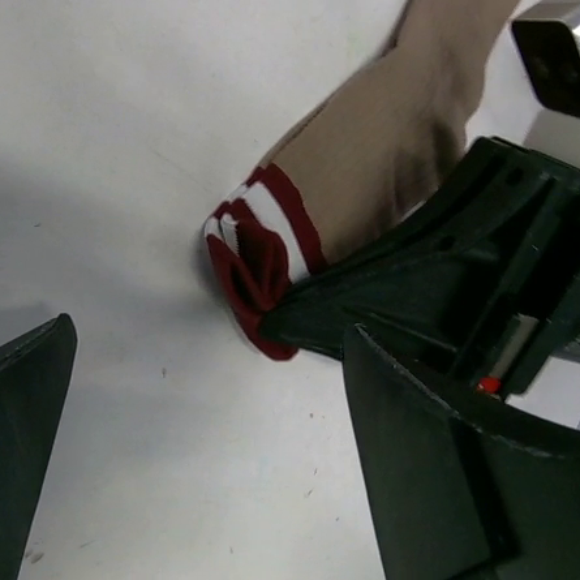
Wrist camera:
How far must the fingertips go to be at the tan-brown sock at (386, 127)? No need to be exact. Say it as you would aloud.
fifteen centimetres

